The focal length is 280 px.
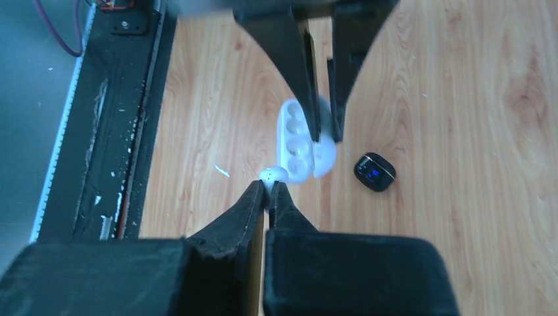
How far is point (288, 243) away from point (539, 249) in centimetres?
48.4

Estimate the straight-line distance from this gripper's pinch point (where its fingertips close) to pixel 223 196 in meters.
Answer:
0.275

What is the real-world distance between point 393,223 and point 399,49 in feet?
0.888

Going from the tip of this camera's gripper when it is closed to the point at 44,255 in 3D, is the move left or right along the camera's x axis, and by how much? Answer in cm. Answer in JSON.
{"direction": "left", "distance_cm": 2.2}

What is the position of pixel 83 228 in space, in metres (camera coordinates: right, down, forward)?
(-0.285, 0.106, 0.415)

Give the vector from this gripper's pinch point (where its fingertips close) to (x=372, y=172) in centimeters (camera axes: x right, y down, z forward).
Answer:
(13.6, 0.3, 23.3)

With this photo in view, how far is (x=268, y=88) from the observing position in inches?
17.57

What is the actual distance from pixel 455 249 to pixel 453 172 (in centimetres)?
10.5

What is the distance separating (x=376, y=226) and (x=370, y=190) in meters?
0.049

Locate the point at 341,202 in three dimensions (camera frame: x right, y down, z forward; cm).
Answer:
(9.1, 6.4, 39.6)

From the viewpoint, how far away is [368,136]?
1.362 ft

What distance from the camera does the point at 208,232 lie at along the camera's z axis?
0.276ft

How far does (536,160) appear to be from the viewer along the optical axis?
38.8cm

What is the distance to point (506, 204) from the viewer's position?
378 mm

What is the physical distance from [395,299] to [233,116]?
42.5cm

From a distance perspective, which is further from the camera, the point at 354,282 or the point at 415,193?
the point at 415,193

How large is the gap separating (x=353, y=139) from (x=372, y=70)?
0.387 feet

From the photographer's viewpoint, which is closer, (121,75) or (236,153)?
(236,153)

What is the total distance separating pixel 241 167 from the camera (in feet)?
1.377

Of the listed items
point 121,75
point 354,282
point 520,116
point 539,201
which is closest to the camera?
point 354,282

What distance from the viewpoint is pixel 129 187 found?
0.432m

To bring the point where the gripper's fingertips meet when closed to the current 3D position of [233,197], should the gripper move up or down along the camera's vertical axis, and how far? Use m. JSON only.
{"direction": "down", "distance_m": 0.042}

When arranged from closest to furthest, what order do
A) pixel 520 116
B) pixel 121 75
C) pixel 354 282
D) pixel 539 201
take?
pixel 354 282
pixel 539 201
pixel 520 116
pixel 121 75

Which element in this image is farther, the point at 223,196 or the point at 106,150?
the point at 106,150

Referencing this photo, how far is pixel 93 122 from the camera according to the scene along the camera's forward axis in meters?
0.454

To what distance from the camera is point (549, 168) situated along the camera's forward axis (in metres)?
0.384

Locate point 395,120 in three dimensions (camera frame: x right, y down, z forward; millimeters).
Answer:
(176, -53, 418)
